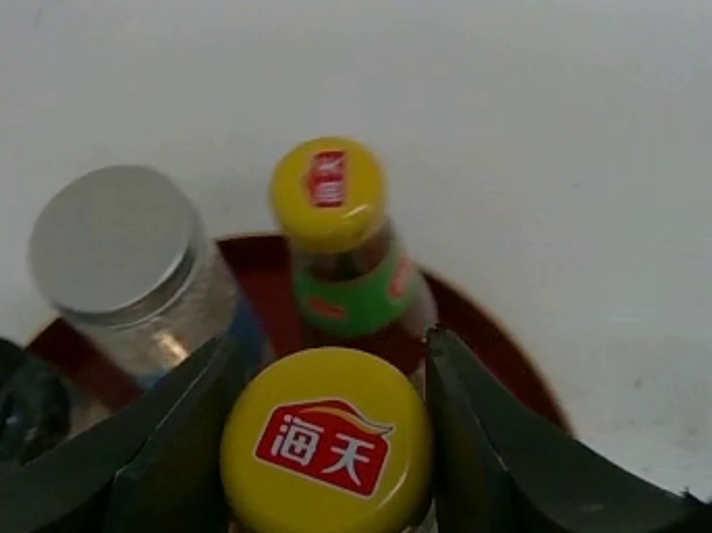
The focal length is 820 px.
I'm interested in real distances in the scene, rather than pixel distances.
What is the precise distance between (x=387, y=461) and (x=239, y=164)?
0.372 meters

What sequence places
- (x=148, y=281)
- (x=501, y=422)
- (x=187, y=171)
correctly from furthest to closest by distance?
1. (x=187, y=171)
2. (x=148, y=281)
3. (x=501, y=422)

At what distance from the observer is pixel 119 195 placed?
0.282 metres

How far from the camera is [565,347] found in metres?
0.396

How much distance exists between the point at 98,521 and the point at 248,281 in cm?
35.9

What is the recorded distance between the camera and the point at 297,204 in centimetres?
22.3

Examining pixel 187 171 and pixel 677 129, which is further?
pixel 187 171

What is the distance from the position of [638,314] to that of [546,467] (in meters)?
0.336

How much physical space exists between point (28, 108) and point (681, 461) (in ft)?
1.387

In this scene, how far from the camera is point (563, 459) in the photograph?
0.087 metres

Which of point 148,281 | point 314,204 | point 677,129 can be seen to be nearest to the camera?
point 314,204

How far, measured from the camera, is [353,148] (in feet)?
0.752

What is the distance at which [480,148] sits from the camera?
453 millimetres

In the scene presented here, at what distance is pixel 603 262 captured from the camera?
41.3 centimetres

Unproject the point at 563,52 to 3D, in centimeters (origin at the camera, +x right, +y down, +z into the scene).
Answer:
(12.2, -12.6, 47.5)

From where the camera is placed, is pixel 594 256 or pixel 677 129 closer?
pixel 594 256

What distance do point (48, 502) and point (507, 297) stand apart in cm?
35.2

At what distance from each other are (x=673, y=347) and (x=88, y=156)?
34.2cm

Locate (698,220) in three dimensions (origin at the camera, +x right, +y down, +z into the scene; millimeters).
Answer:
(176, -24, 417)

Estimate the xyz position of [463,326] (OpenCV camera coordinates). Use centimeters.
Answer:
(5.2, 2.9, 39.5)

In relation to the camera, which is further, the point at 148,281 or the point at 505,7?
the point at 505,7

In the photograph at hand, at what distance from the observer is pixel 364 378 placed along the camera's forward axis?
0.122 m

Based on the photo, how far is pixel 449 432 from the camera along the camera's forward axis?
106mm
